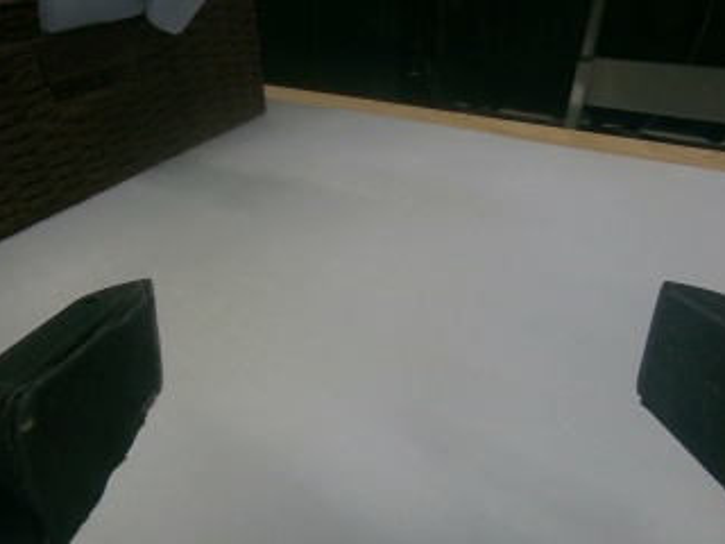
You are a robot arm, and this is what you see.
Checking: how far is the basket at (5, 125) from the spot at pixel (318, 139) in centimetres? Just the number.
25.3

Which is at a greater distance from the camera, the spot at pixel (519, 504) or the basket at (5, 125)?
basket at (5, 125)

Which sits closer to the camera, the spot at pixel (621, 465) or the spot at pixel (576, 300), in this frame?
spot at pixel (621, 465)

What's the distance to the spot at pixel (318, 139) from the camera position in centimetres? Just the number.
47.8

camera to the spot at pixel (517, 23) distance pls
Answer in centimetres. Just the number.
174.4

